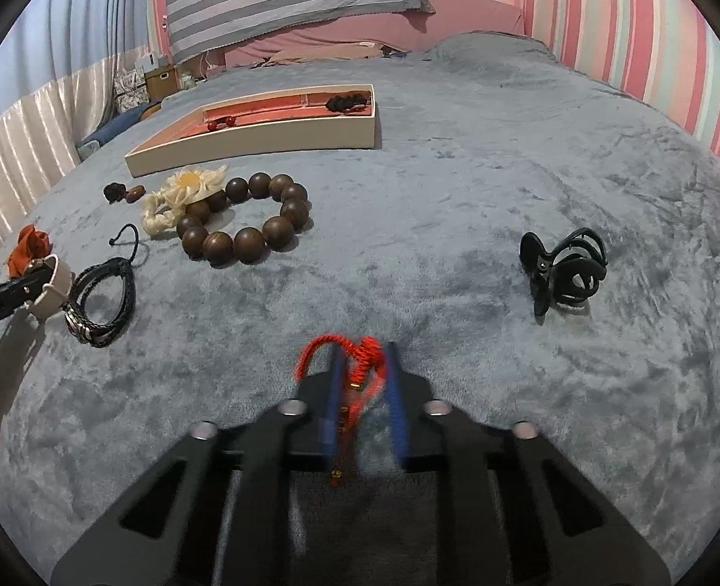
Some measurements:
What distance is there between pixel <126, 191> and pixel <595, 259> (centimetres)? 46.3 cm.
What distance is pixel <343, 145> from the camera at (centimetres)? 27.1 cm.
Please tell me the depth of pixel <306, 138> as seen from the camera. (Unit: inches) 10.4 in.
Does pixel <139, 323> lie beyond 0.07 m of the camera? Yes.
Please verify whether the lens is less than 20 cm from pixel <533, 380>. Yes.
